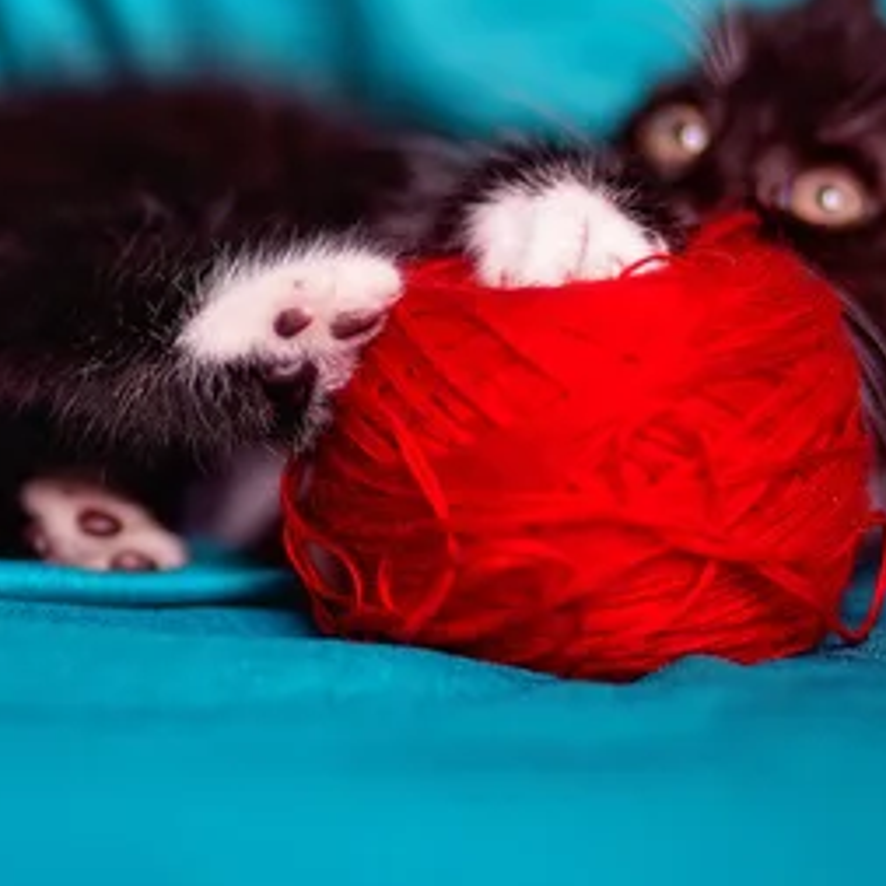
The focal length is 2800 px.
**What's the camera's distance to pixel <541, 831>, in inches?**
12.8 in

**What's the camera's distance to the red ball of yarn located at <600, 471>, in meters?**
0.376 m

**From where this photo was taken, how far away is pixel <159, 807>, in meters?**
0.325 m

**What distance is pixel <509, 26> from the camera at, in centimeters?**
54.5 cm

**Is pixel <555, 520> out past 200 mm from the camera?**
yes

